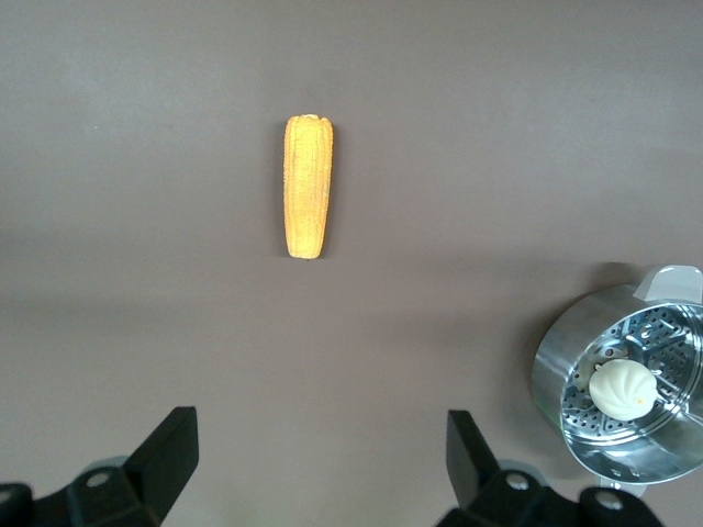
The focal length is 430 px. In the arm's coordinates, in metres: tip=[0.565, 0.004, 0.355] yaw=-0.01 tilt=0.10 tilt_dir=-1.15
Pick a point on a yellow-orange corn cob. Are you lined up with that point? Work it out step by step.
Yellow-orange corn cob: pixel (309, 132)
Where the gripper would land: (329, 253)
Error right in the picture: about -0.017 m
Error up in the picture: about 0.135 m
Picture right, in the arm's axes = (cos(yaw), sin(yaw)) = (cos(-0.01), sin(-0.01)) = (1.000, -0.010)
Picture up, in the arm's axes = (-sin(yaw), cos(yaw)) = (0.010, 1.000)
Move = error right * picture right + error up * picture up = -0.017 * (1.000, -0.010) + 0.135 * (0.010, 1.000) = (-0.016, 0.135) m
New position = tip + move = (0.565, 0.004) + (-0.016, 0.135) = (0.549, 0.139) m
Distance to move = sqrt((-0.016)^2 + 0.135^2) = 0.136 m
Lined up (within 0.02 m)? 0.136 >= 0.02, so no
